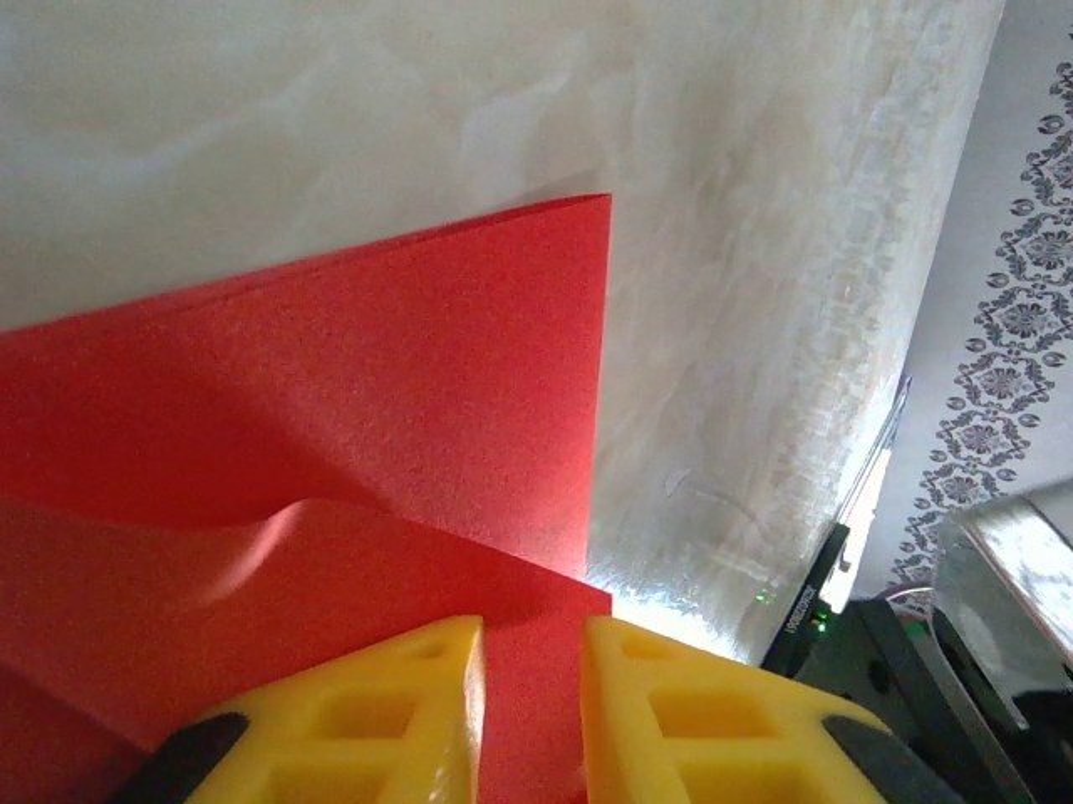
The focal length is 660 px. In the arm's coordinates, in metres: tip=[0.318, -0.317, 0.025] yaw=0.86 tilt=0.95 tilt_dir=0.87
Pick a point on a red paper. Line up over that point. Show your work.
Red paper: at (334, 367)
Going straight down, the gripper lands at: (503, 632)
Error right in the picture ≈ -0.020 m
Error up in the picture ≈ 0.048 m
Picture right, in the arm's axes = (cos(yaw), sin(yaw)) = (cos(0.86), sin(0.86)) = (0.652, 0.758)
Picture up, in the arm's axes = (-sin(yaw), cos(yaw)) = (-0.758, 0.652)
Move = error right × picture right + error up × picture up = -0.020 × (0.652, 0.758) + 0.048 × (-0.758, 0.652) = (-0.049, 0.016) m
Goal = tip + move = (0.318, -0.317) + (-0.049, 0.016) = (0.269, -0.301) m
Length of the move = √((-0.049)² + 0.016²) = 0.052 m
Lined up to begin with (within 0.02 m)? 0.052 ≥ 0.02, so no
